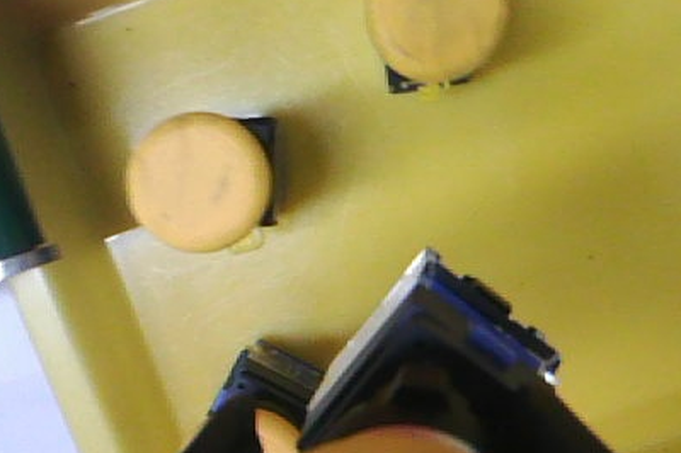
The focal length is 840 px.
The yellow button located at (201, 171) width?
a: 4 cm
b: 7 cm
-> a
